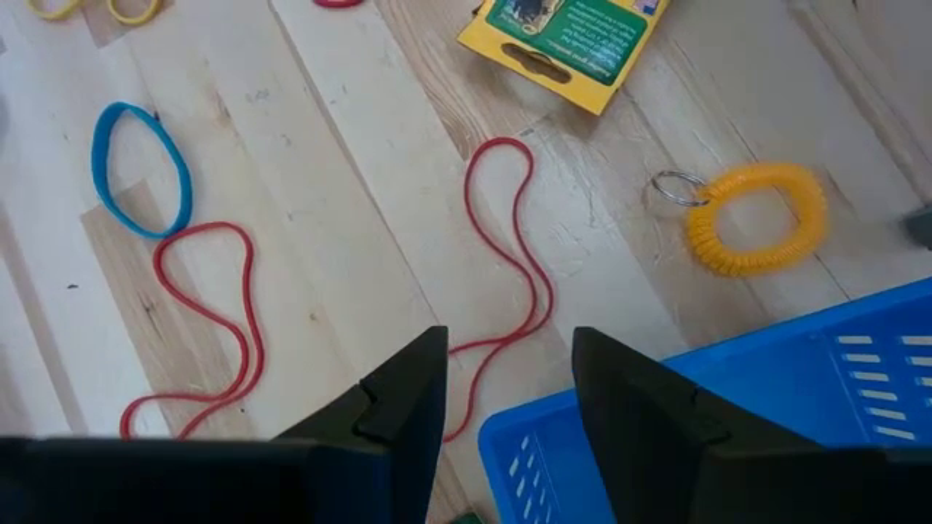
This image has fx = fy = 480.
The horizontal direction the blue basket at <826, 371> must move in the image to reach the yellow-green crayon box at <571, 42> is left.
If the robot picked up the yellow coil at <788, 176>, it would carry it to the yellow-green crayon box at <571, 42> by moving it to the left in the frame.
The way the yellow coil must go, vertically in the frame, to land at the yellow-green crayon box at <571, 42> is up.
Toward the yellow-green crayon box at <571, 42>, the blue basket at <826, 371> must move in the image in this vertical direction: up.
